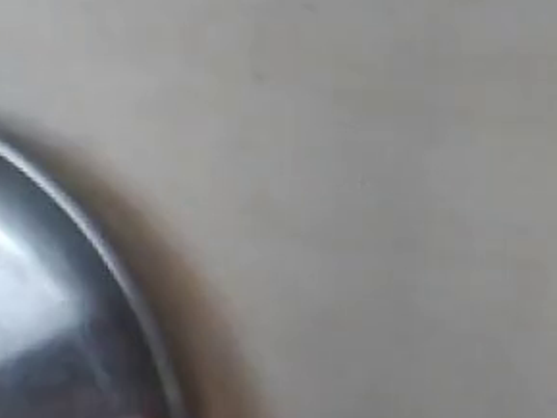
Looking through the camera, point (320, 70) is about 27 cm away.
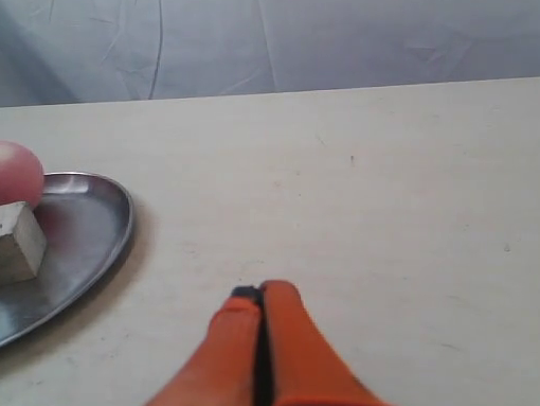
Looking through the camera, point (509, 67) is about 72 cm away.
